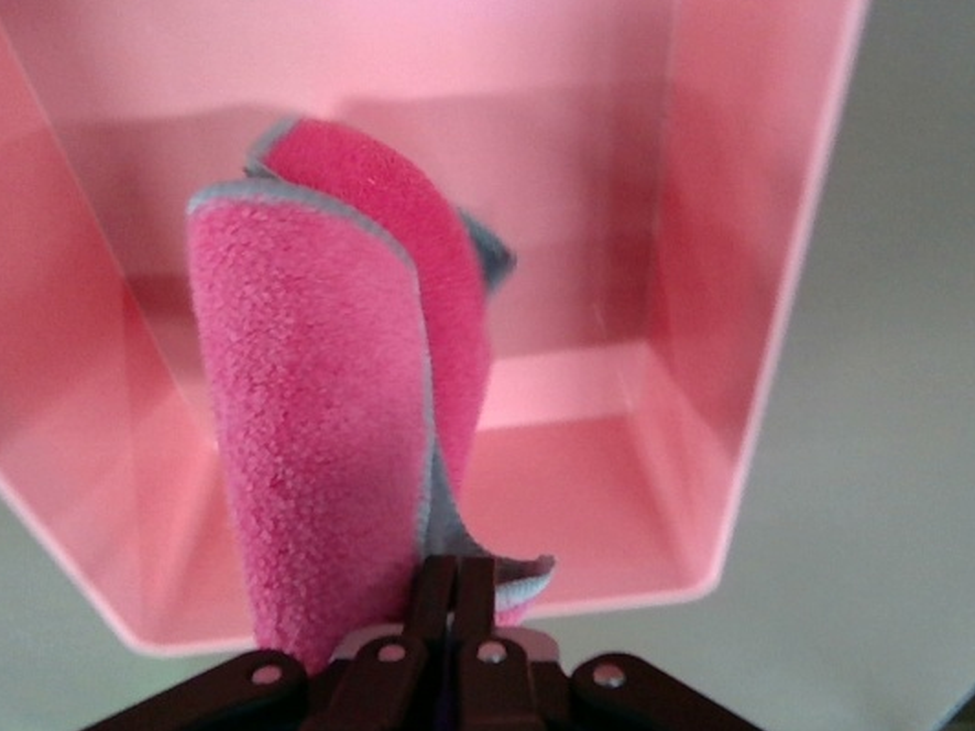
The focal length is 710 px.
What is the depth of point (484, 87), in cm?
25.3
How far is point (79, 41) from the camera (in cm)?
22.9
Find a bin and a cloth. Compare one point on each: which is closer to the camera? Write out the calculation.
Bin: pixel (781, 174), depth ≈ 19.6 cm
Cloth: pixel (323, 413), depth ≈ 17.1 cm
Comparison: 17.1 < 19.6
Answer: cloth
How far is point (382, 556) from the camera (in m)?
0.162
